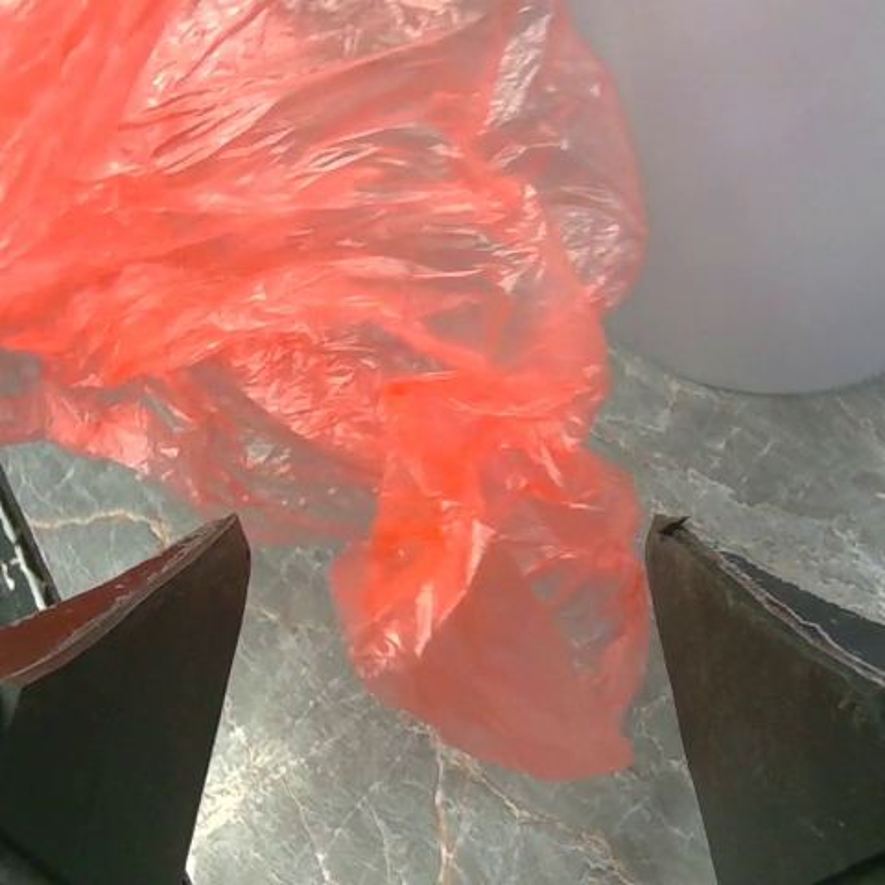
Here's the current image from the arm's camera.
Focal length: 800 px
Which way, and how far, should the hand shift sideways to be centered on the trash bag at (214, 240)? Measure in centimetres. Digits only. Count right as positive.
-4.3

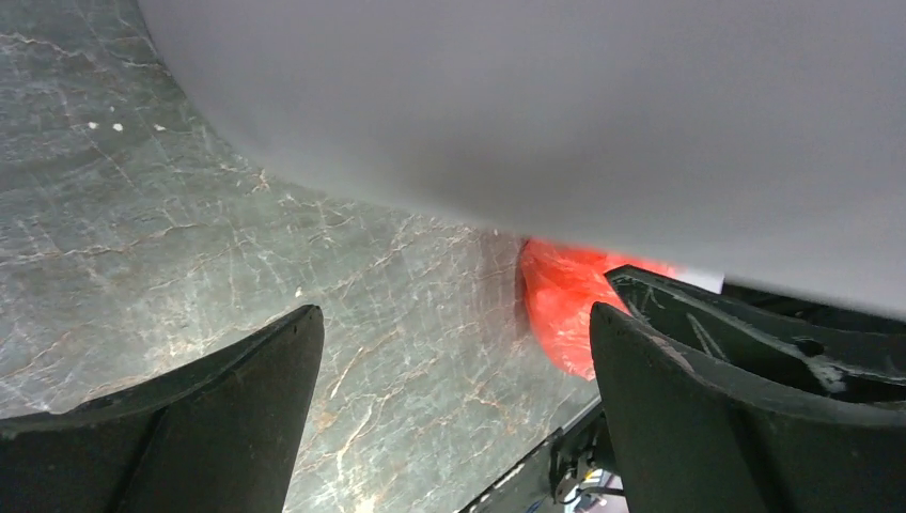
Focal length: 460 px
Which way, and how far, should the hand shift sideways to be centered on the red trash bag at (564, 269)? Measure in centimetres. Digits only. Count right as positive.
8.5

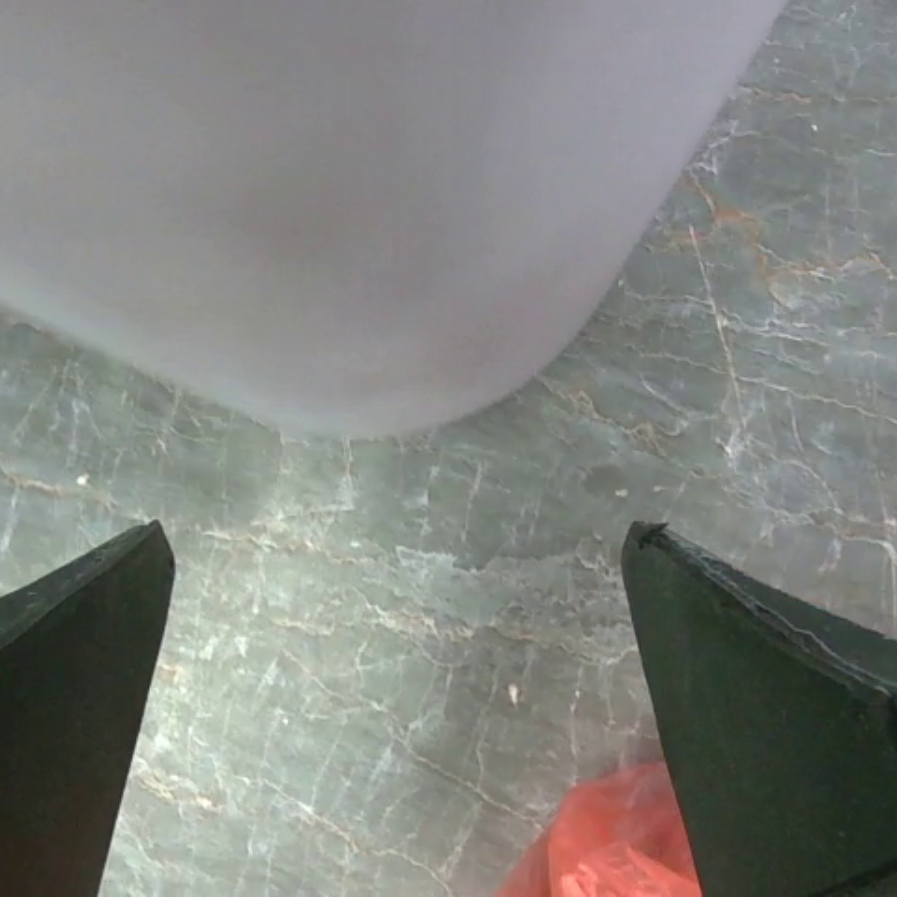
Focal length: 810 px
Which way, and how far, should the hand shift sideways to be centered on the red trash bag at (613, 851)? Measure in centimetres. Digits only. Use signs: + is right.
6.3

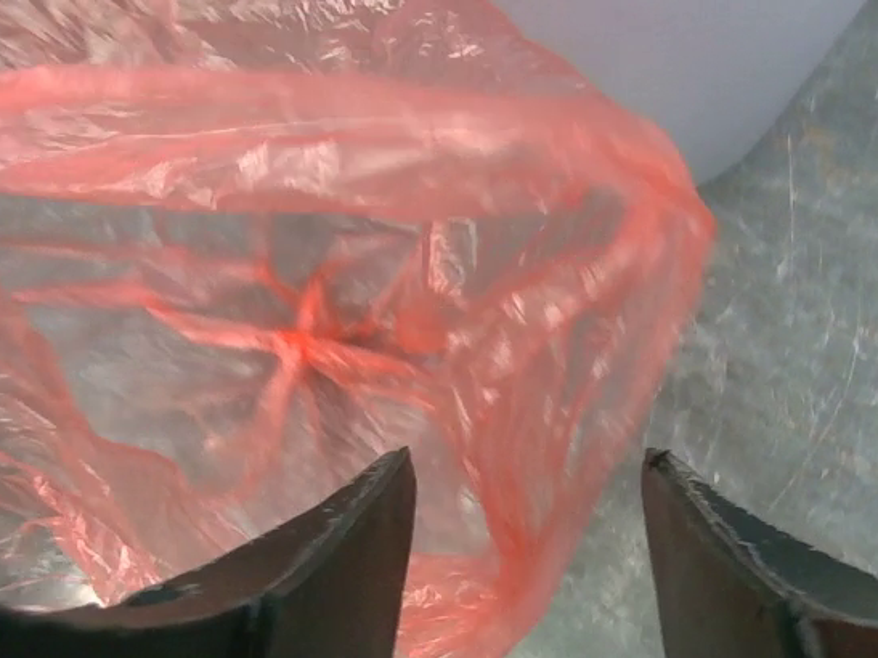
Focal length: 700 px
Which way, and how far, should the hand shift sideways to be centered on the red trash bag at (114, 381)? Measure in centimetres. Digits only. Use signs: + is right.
-15.5

